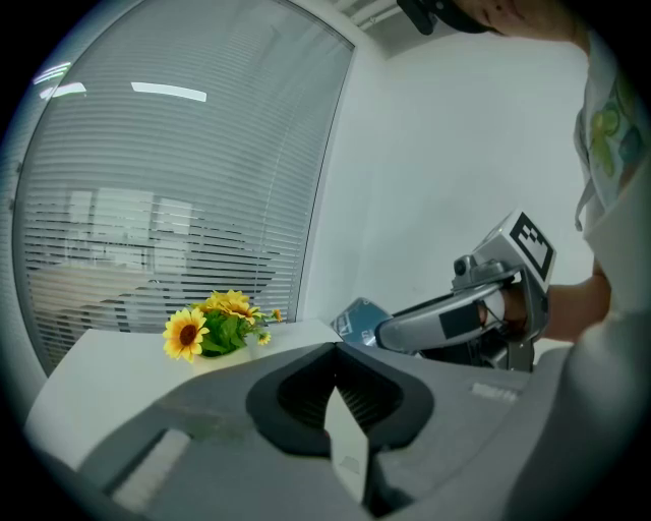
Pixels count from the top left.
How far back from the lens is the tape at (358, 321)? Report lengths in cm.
about 13.3 cm
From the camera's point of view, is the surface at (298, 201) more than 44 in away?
no
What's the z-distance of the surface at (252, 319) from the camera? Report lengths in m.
about 0.253 m
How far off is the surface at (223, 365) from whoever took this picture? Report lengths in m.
about 0.210 m
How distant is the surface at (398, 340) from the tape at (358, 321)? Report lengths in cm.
about 4.1 cm
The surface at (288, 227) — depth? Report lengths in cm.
about 51.3 cm
